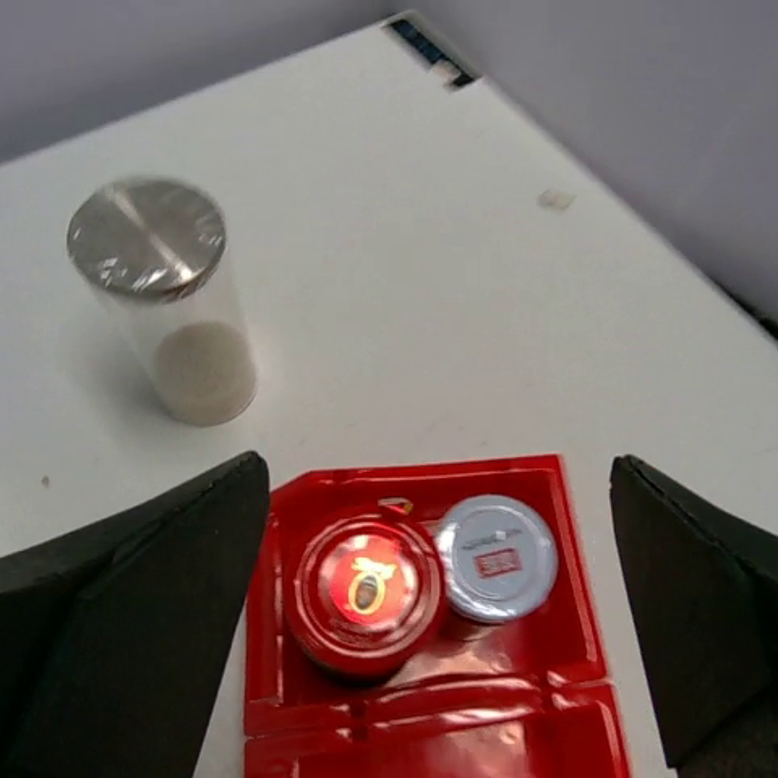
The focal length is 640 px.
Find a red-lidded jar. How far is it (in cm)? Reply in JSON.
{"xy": [365, 607], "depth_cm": 24.8}
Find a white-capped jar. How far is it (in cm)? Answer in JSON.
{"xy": [146, 242], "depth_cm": 28.8}
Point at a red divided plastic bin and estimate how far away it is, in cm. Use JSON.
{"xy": [514, 697], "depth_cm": 29.9}
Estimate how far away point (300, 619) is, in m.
0.244
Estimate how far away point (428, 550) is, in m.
0.263
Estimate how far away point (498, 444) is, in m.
0.441
